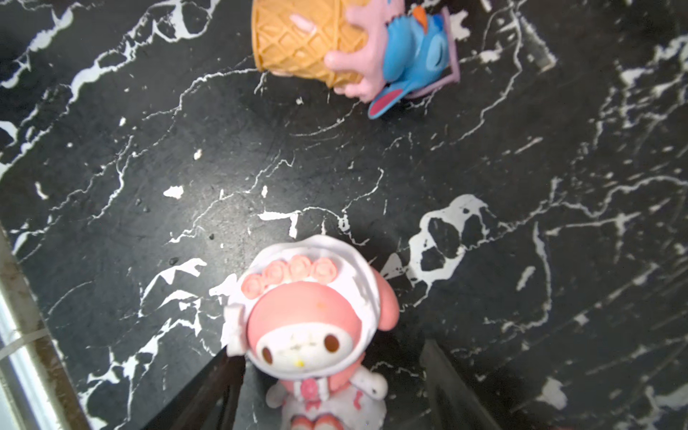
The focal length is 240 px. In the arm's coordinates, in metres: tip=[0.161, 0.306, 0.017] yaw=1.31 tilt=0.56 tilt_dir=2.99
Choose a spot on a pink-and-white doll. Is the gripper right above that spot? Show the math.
Pink-and-white doll: at (309, 326)
Where the gripper would land: (335, 355)
Gap right in the image ≈ -0.006 m
Gap up in the image ≈ 0.018 m
Image right, in the arm's axes = (cos(yaw), sin(yaw)) = (cos(1.31), sin(1.31)) = (0.258, 0.966)
Image up, in the arm's axes = (-sin(yaw), cos(yaw)) = (-0.966, 0.258)
Move = gap right × image right + gap up × image up = -0.006 × (0.258, 0.966) + 0.018 × (-0.966, 0.258) = (-0.019, -0.001) m
New position = tip + move = (0.161, 0.306) + (-0.019, -0.001) = (0.142, 0.305) m
Distance to move = √((-0.019)² + (-0.001)²) = 0.019 m
Lined up (within 0.02 m)? 0.019 < 0.02, so yes
